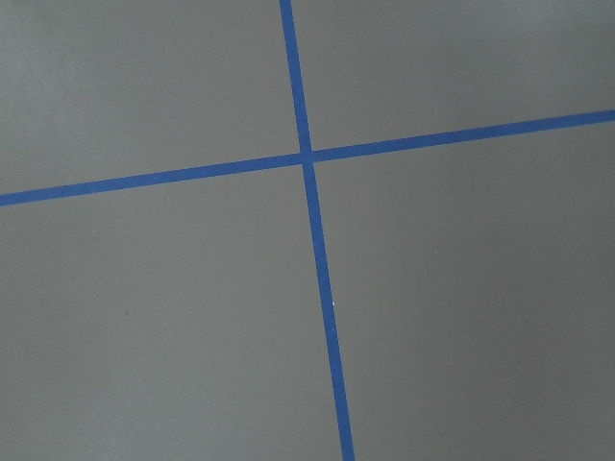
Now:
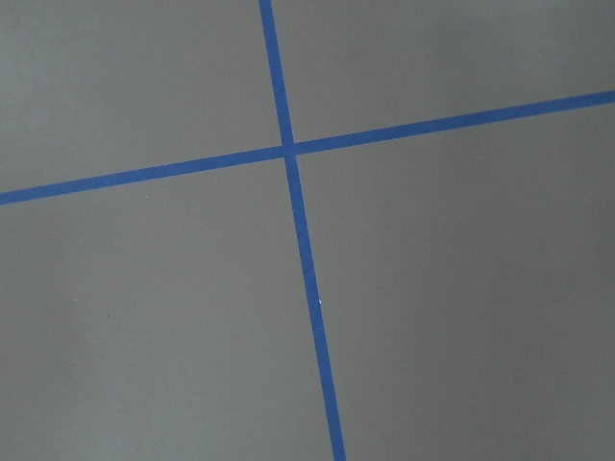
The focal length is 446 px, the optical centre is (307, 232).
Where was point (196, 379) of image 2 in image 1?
[210, 377]
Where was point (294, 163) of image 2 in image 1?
[311, 170]
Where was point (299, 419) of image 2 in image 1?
[310, 418]
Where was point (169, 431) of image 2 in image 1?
[182, 428]
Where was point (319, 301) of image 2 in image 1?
[332, 302]
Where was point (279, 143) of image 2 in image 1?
[297, 150]
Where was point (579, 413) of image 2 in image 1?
[582, 418]
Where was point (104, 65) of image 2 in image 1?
[131, 72]
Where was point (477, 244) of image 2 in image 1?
[485, 252]
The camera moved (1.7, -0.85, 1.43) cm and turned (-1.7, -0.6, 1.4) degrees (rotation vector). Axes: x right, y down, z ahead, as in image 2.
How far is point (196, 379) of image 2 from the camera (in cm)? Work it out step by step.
Match in image 1: (210, 377)
Lens distortion: small
Corrected for the turn = (210, 377) rotated by (1.7, 0.6, -1.4) degrees = (219, 364)
Parallax in x = 219 - 196 = 23 px
Pixels from centre = 219 - 307 = -88 px
Depth = (focal length · move right - pixels from centre · move ahead) / parallax = (446 · 1.7 - (-88) · 1.43) / 23 = (758.2 - (-125.84)) / 23 = 884.04 / 23 = 38.4 cm
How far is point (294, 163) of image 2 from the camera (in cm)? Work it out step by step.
Match in image 1: (311, 170)
Lens distortion: small
Corrected for the turn = (311, 170) rotated by (1.7, 0.6, -1.4) degrees = (314, 156)
Parallax in x = 314 - 294 = 20 px
Pixels from centre = 314 - 307 = 7 px
Depth = (focal length · move right - pixels from centre · move ahead) / parallax = (446 · 1.7 - 7 · 1.43) / 20 = (758.2 - 10.01) / 20 = 748.19 / 20 = 37.4 cm
